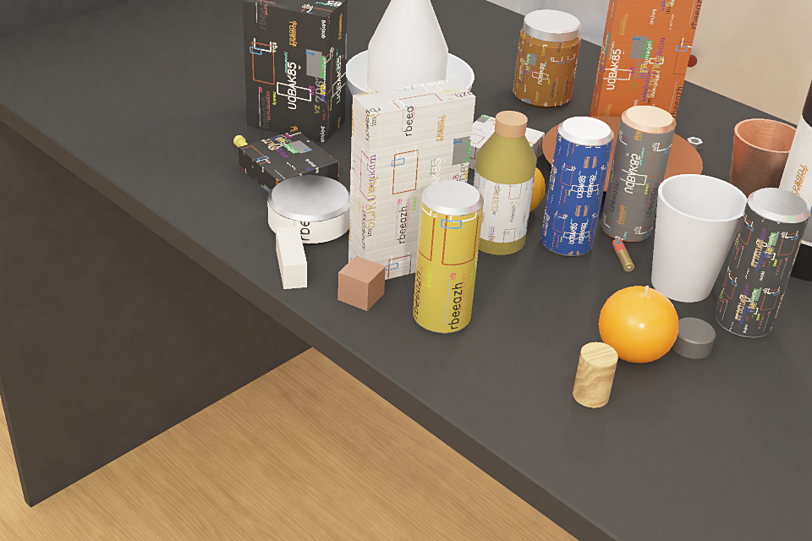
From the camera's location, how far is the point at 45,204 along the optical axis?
5.173 feet

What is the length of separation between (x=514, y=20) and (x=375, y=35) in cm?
60.9

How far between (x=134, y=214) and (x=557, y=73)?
1.753 ft

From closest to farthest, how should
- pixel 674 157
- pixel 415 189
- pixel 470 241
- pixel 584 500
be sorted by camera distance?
pixel 584 500
pixel 470 241
pixel 415 189
pixel 674 157

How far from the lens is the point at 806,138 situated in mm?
989

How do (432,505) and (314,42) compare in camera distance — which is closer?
(314,42)

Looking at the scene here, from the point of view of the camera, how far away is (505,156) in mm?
1000

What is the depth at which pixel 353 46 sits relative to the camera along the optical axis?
144.3 cm

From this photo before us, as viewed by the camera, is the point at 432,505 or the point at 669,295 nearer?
the point at 669,295

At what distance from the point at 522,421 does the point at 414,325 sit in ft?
0.487

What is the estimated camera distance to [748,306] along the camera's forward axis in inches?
37.23

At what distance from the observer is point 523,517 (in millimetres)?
1883

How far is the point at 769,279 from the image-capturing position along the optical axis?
925 millimetres

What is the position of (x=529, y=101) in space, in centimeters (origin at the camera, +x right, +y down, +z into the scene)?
(15.3, -21.0, 131.8)

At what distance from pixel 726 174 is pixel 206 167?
1.935 ft

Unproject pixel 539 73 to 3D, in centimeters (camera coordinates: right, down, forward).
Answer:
(16.3, -24.0, 129.2)

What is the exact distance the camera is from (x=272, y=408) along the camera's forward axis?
207.4cm

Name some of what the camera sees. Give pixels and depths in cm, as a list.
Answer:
- can (310, 208): 104.4 cm
- box (285, 160): 113.4 cm
